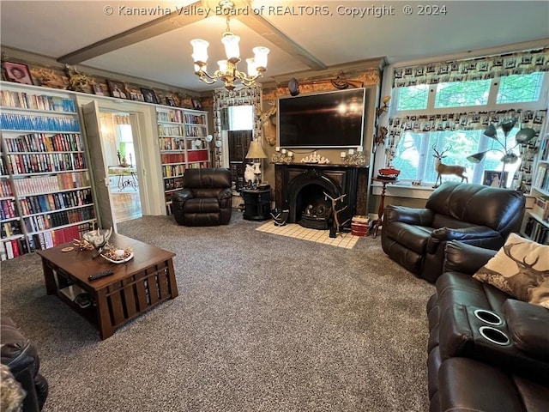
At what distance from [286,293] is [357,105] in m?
3.02

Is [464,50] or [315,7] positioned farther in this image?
[464,50]

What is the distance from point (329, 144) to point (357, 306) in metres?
2.77

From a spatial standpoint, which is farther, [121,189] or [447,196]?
[121,189]

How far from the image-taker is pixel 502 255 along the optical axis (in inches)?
66.7

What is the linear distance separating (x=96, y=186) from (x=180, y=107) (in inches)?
91.1

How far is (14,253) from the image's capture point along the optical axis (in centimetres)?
324

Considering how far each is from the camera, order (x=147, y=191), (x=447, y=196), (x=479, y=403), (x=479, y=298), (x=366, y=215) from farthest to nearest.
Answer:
(x=147, y=191), (x=366, y=215), (x=447, y=196), (x=479, y=298), (x=479, y=403)

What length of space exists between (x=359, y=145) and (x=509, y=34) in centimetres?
196

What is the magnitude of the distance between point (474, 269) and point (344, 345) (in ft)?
3.44

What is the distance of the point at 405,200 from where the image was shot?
4137mm

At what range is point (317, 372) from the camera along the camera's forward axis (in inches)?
61.9

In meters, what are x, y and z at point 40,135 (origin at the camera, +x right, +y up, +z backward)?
(-3.10, 0.94, -3.41)

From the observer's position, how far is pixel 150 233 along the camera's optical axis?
4109 mm

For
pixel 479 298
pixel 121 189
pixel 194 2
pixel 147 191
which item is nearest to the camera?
pixel 479 298

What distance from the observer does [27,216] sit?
11.1ft

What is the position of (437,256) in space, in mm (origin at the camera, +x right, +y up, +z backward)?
(1570, -485, -2486)

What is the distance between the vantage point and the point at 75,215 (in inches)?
152

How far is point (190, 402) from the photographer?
139cm

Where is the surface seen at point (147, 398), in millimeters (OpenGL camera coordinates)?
(-702, -1061, -1418)

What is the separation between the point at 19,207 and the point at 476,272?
4.90m

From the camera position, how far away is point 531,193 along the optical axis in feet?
10.9
